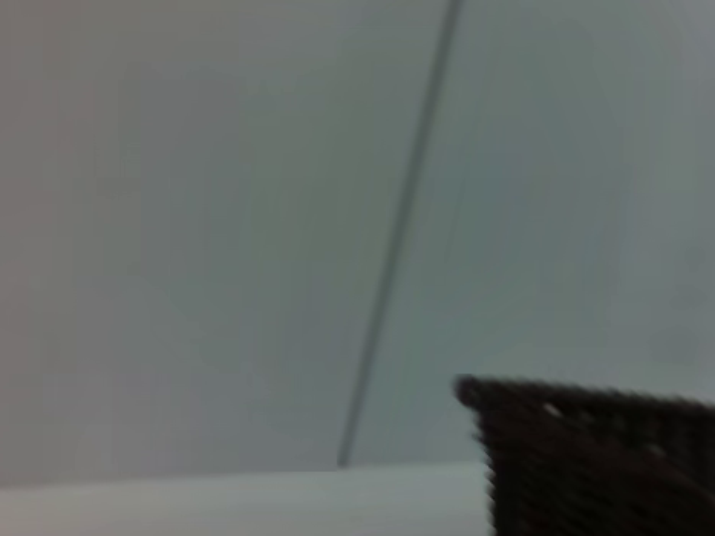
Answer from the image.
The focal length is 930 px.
Where along the depth axis is the point at (317, 147), counting from the camera? Give it in cm. Number only.
51.3
From where this photo was taken, how far away is the point at (198, 411)? Give it in cm. Number only.
52.1
Say whether the point at (475, 496) is located less than 30 cm from the camera that shot this.
no
What is the depth value of the point at (372, 483)? Give it in cm. Number only.
59.2
From this vantage point, how far off is the point at (441, 256)? Give it in cm. Number only.
59.0
If you measured straight from the point at (198, 411) to the point at (372, 483) with a ruler, what would you get? Give it in cm. Number only.
13.4
